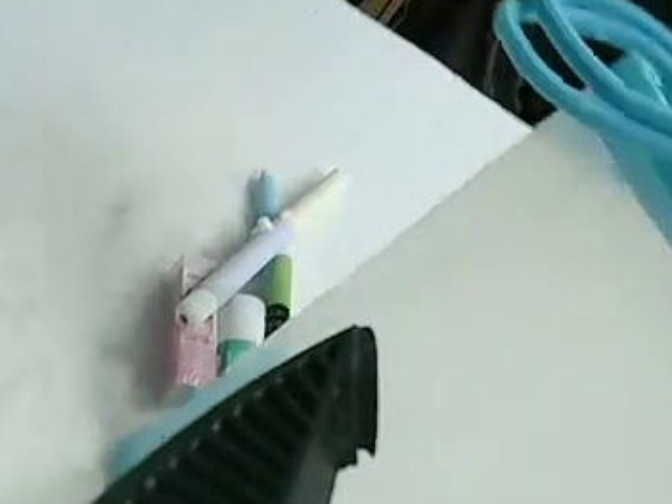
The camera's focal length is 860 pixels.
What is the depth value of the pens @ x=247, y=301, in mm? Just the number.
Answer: 350
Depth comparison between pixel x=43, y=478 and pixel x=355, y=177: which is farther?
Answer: pixel x=355, y=177
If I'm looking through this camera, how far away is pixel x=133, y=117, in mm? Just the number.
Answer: 393
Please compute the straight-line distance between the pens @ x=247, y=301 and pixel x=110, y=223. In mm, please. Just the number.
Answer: 63
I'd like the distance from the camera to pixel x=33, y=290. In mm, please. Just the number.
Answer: 325
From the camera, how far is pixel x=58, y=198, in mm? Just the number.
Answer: 351
